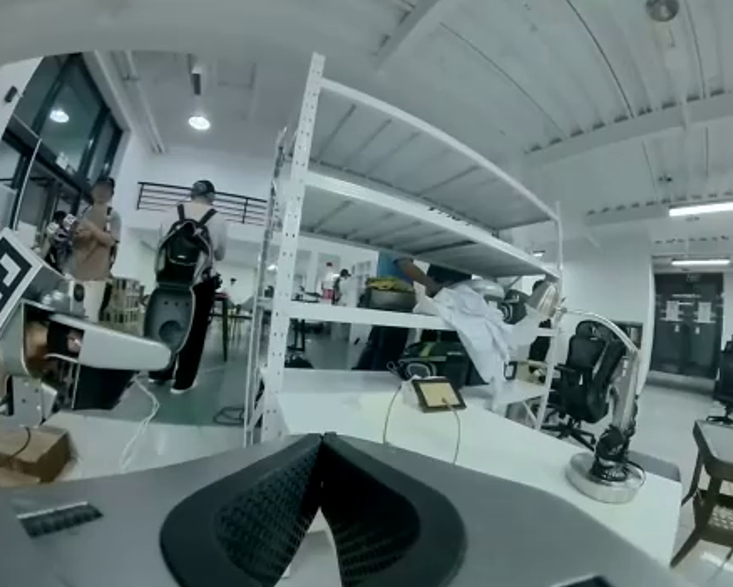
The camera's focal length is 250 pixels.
Would you say the surface at [420, 189] is behind the surface at [158, 407], depth-wise, from the camera's view? (yes/no)
Answer:
yes
What's the distance from my viewpoint to the surface at [509, 308]?
Answer:
1.64 metres or so.
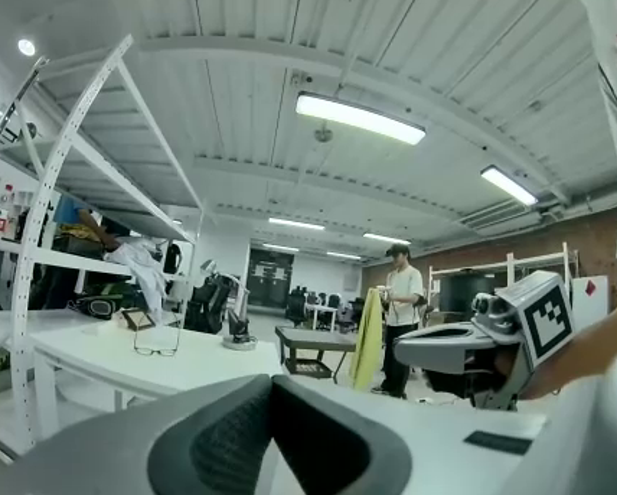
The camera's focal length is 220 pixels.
Would you say the surface at [192, 127] is behind the surface at [462, 234], depth-wise, from the camera's view? (yes/no)
Answer:
no
What's the distance from my viewpoint to the surface at [358, 231]?
Answer:
5.08 metres or so.
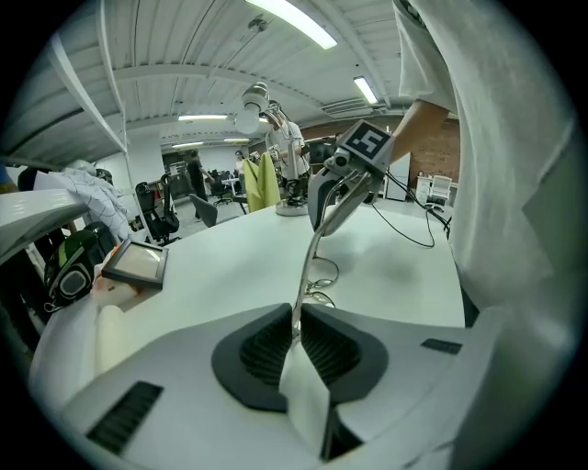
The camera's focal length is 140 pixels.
Would you say the surface at [181, 269] is behind the surface at [215, 134], depth-wise, from the camera's view? (yes/no)
Answer:
no
What's the distance from my viewpoint to the surface at [181, 139]?
Answer:
3.64 metres or so.
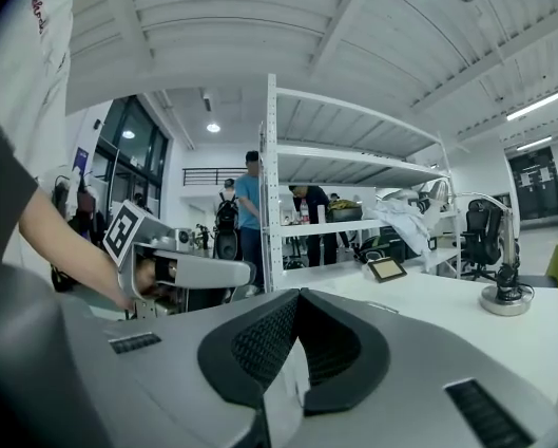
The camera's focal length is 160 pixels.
Would you say the surface at [291, 267] is behind the surface at [415, 228], depth-wise, from the camera's view? (yes/no)
Answer:
yes
What's the distance from my viewpoint to the surface at [211, 167]?
Answer:
6.69 metres or so.
